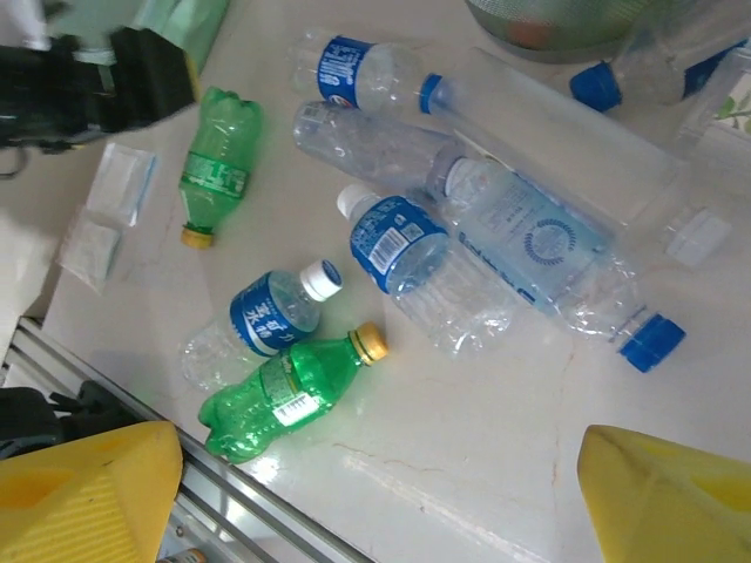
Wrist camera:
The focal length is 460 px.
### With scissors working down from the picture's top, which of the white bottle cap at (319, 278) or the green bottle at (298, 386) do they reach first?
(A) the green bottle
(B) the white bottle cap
(B) the white bottle cap

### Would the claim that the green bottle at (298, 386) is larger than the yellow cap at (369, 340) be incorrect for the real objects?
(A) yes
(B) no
(B) no

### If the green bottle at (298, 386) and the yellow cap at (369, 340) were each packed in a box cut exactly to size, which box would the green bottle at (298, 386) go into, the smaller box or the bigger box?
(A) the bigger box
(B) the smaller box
(A) the bigger box

